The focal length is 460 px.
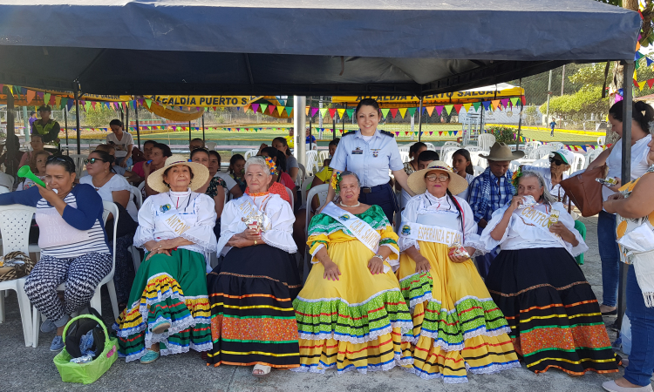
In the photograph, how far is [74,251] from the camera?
3.53 m

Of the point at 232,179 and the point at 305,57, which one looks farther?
the point at 305,57

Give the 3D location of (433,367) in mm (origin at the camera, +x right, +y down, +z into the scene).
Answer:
(718, 1151, 3123)

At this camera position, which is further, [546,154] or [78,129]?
[546,154]

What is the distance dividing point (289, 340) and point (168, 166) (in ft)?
5.61

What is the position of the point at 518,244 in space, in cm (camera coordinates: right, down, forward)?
(145, 37, 352)

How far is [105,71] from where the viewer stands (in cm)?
706

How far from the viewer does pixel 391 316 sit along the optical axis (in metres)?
3.17

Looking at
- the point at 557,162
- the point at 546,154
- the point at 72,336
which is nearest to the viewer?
the point at 72,336

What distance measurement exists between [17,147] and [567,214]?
10229 mm

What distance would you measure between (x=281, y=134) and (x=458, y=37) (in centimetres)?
2974

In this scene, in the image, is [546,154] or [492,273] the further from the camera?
[546,154]

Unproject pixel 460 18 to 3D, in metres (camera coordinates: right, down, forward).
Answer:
(0.88, -1.17, 3.06)

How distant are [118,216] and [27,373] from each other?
1292 mm

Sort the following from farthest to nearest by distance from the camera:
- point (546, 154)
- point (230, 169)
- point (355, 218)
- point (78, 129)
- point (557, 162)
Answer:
point (546, 154)
point (78, 129)
point (230, 169)
point (557, 162)
point (355, 218)

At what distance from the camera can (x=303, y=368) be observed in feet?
10.2

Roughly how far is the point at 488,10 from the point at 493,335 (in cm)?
220

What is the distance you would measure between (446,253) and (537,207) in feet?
2.59

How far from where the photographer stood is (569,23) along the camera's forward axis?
3076 millimetres

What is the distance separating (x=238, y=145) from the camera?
26391 mm

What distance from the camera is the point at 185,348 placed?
323 cm

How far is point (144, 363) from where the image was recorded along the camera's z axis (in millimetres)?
3189

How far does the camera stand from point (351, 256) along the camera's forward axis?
11.3ft
